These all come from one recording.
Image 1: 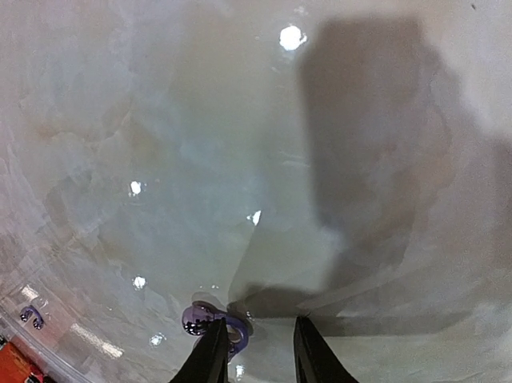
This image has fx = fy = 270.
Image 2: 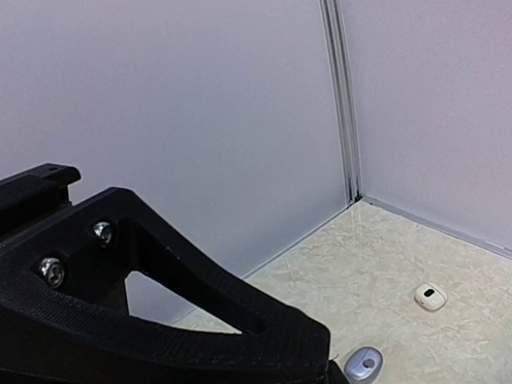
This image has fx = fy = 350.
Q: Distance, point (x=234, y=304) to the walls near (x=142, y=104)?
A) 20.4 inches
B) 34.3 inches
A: A) 20.4 inches
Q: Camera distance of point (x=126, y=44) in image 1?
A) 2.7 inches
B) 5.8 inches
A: A) 2.7 inches
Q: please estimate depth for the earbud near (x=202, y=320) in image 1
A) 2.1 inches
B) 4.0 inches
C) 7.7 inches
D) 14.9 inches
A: B) 4.0 inches
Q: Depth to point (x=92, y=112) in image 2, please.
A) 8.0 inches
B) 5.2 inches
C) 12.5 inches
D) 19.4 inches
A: D) 19.4 inches
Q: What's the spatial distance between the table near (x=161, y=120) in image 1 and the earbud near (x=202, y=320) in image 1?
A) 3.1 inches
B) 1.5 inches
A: A) 3.1 inches
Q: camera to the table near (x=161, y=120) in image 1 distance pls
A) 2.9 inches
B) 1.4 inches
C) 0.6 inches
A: A) 2.9 inches
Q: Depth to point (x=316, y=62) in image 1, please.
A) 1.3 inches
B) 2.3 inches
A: B) 2.3 inches
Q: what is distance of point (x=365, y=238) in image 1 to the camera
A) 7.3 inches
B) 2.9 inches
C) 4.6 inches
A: B) 2.9 inches
